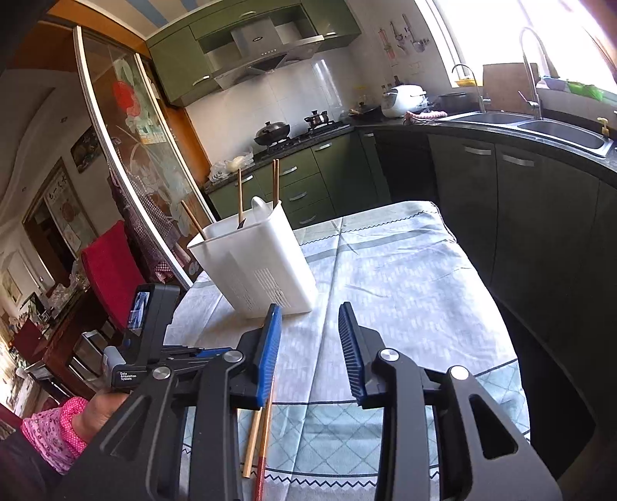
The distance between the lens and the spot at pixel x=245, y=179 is 1.681 m.
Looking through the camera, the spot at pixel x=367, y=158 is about 1.723 m away.
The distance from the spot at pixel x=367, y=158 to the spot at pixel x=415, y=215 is 1.471 m.
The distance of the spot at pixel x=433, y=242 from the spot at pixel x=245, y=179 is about 1.583 m.
